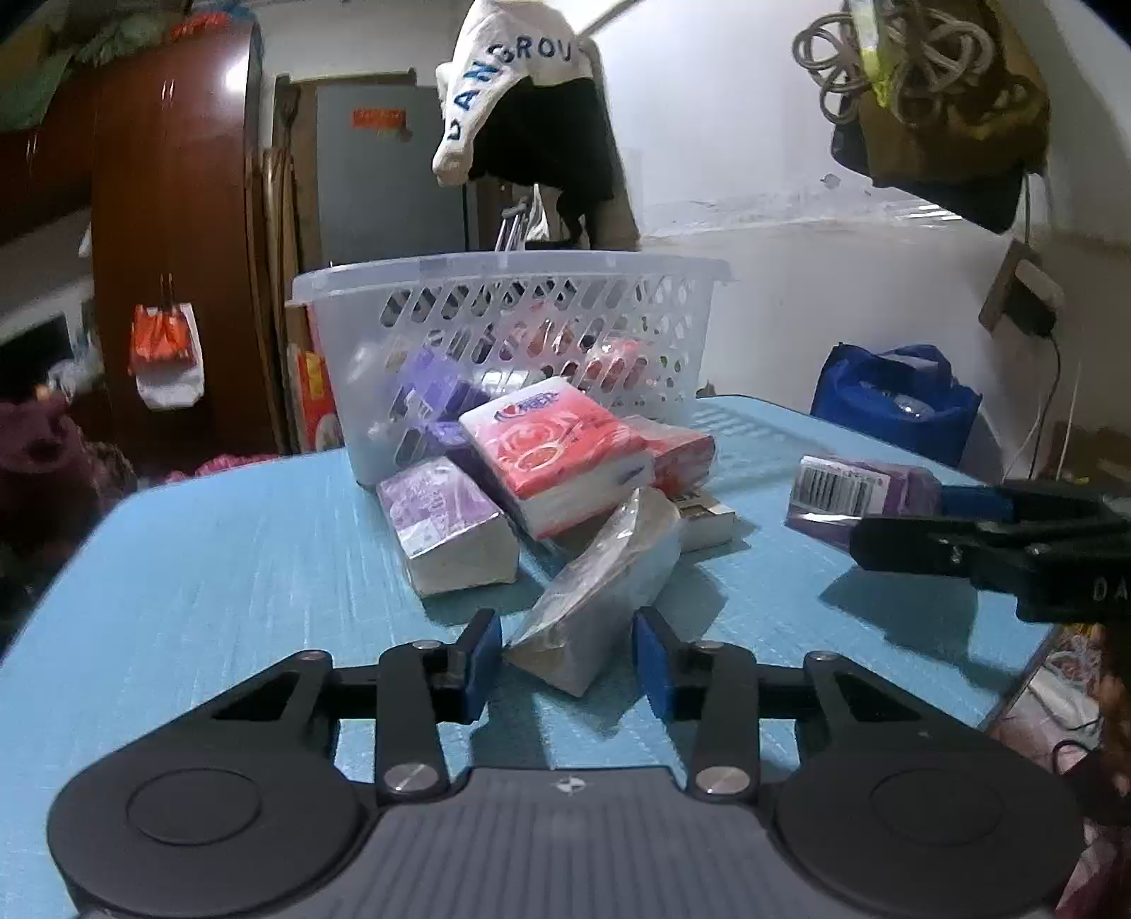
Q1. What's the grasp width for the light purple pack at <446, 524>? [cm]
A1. 4.0 centimetres.

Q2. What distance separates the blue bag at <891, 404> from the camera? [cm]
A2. 62.3 centimetres.

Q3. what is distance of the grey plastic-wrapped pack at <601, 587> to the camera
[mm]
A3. 147 millimetres.

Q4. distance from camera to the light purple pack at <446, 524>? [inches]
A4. 7.5 inches.

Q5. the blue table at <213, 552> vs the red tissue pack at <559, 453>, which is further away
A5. The blue table.

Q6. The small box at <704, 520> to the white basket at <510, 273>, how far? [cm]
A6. 15.9 centimetres.

